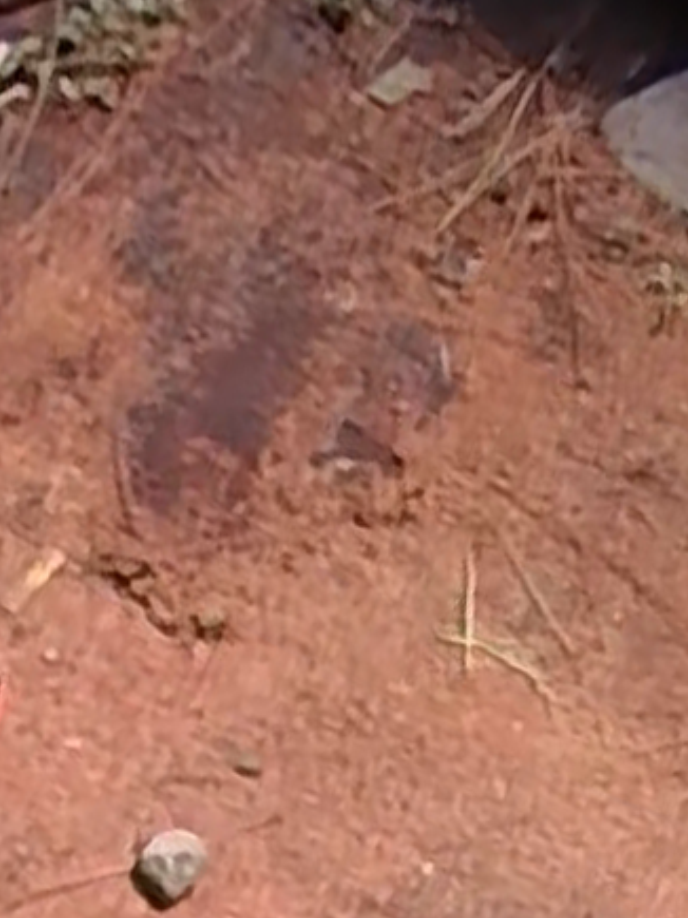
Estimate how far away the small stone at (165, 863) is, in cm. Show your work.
Opposite edges: (192, 832), (147, 897)
Physical size ≈ 2.6 cm
Size in the image = √((192 − 147)² + (897 − 832)²) = 79 px
Focal length ≈ 1670 px
Depth = focal length × physical size / size in the image = 1670 × 2.6 / 79 = 55.0 cm
